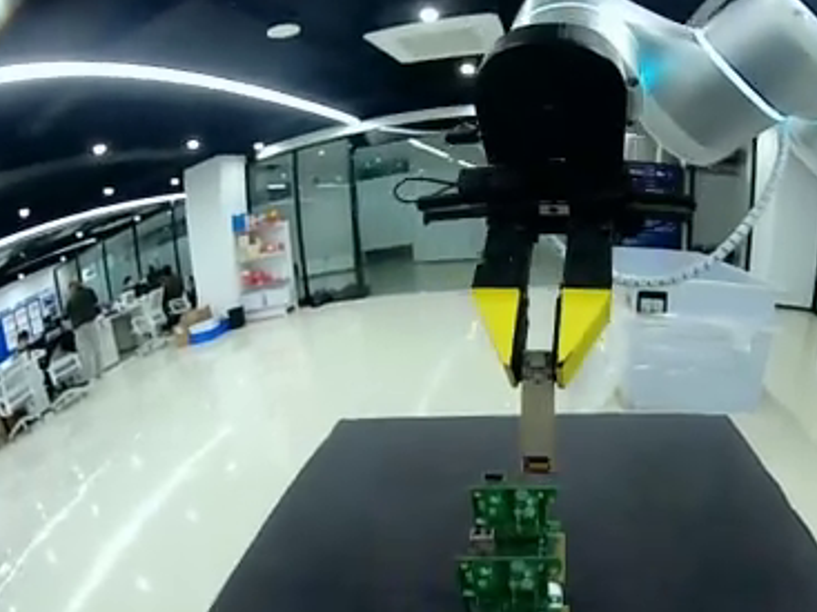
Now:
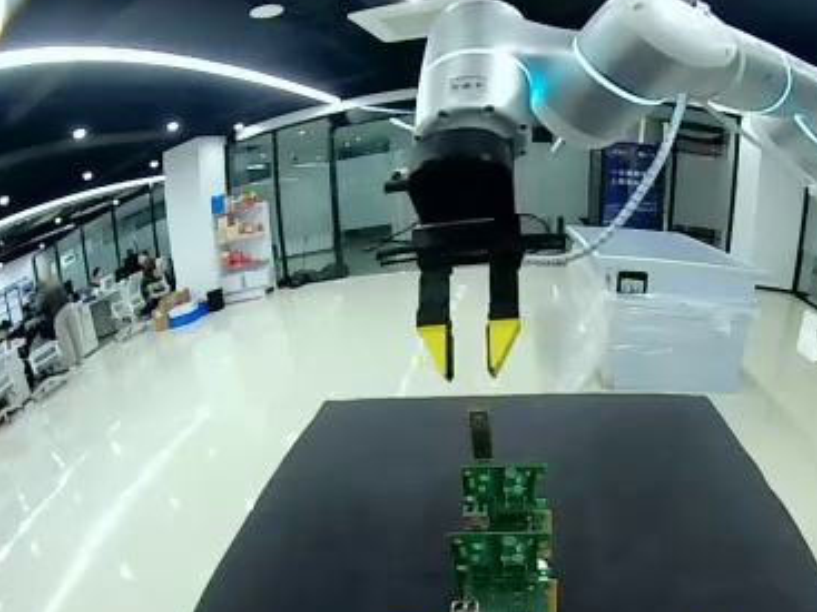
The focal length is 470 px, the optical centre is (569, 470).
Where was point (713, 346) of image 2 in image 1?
[734, 365]
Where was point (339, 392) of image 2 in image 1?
[355, 411]
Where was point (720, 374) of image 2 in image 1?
[740, 394]
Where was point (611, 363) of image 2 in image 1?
[631, 383]
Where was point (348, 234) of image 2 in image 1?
[368, 255]
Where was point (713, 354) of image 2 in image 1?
[734, 374]
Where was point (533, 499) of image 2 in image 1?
[545, 522]
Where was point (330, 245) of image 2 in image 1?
[351, 265]
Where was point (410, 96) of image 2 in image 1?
[430, 117]
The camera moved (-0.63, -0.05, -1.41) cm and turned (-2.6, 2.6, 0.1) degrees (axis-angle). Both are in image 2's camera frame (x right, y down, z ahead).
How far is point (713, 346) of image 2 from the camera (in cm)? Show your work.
In image 1: (734, 365)
Lens distortion: too large to triangulate
Estimated depth ~ 245.9 cm
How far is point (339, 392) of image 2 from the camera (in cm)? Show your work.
In image 1: (355, 411)
Lens distortion: too large to triangulate
Estimated depth ~ 253.7 cm
